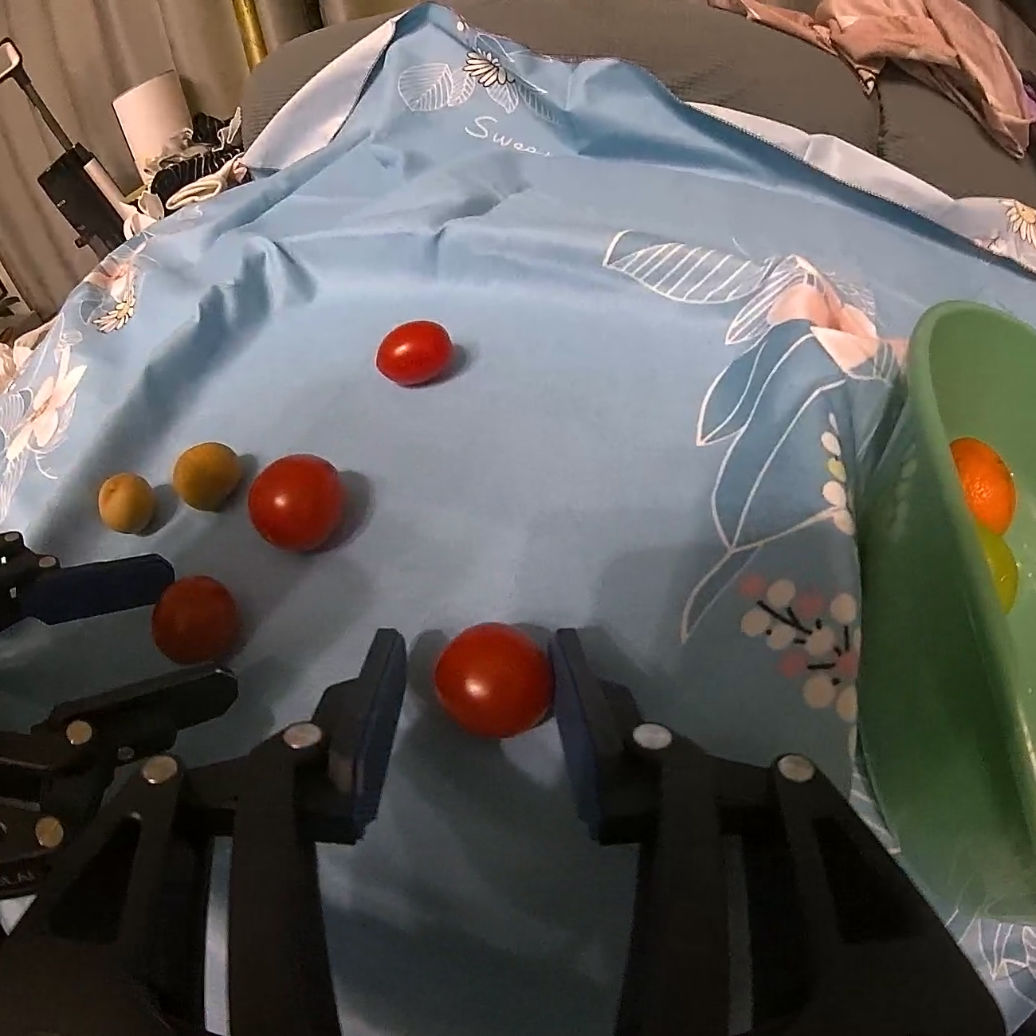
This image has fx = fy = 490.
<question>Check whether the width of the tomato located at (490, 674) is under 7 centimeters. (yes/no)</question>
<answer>Yes.</answer>
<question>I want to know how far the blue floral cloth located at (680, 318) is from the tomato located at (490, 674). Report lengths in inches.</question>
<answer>Looks like 6.8 inches.</answer>
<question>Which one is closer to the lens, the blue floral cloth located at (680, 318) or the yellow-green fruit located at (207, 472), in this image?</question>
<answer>Should be the yellow-green fruit.</answer>
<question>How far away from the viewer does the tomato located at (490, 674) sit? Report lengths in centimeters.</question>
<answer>Depth: 10.5 centimeters.</answer>
